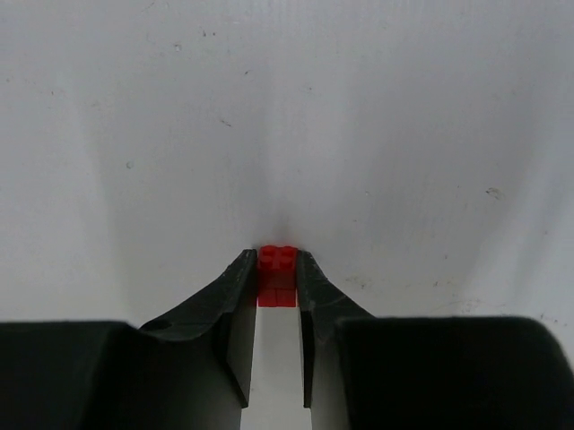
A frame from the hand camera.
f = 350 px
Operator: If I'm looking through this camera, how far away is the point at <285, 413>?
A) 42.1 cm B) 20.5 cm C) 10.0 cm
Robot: B
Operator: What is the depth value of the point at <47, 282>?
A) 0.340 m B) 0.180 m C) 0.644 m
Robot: B
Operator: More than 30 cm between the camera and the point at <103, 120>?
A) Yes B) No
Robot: B
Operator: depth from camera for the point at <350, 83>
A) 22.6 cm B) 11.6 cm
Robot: B
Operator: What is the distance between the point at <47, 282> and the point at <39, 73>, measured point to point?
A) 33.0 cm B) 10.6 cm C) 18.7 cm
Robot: B
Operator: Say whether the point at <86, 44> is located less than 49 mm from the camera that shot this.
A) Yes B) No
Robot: B
